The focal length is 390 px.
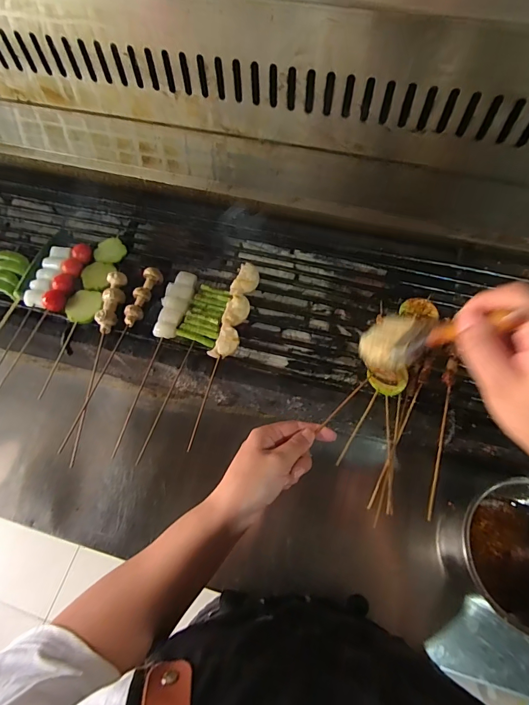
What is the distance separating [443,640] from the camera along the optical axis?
0.46 m

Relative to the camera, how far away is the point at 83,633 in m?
0.32

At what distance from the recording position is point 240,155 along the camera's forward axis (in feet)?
1.69

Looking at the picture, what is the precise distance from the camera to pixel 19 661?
0.30 meters

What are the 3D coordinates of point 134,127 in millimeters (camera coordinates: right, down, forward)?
(-176, -305, 525)

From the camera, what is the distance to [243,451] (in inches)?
14.78

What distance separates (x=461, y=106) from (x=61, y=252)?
0.51 meters

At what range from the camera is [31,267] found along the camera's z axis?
0.50 meters

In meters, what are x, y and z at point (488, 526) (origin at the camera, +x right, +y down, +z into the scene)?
(0.291, 0.227, 0.504)

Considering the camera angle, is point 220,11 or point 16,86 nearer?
point 220,11

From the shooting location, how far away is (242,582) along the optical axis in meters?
0.49

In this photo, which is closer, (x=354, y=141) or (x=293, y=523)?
(x=354, y=141)

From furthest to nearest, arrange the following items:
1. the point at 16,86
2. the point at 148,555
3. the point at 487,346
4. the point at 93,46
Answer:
the point at 16,86, the point at 93,46, the point at 148,555, the point at 487,346

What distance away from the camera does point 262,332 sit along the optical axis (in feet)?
1.66

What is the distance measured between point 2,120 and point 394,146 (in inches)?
21.88

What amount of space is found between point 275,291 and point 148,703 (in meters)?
0.46

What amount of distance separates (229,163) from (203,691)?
54.6cm

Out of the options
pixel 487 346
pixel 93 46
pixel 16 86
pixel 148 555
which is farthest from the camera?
pixel 16 86

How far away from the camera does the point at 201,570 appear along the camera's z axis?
13.80 inches

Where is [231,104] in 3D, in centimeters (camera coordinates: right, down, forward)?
(-3.9, -29.0, 45.2)

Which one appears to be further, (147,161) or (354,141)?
(147,161)

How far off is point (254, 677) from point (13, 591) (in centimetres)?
169.0

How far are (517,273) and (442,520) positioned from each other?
1.113ft
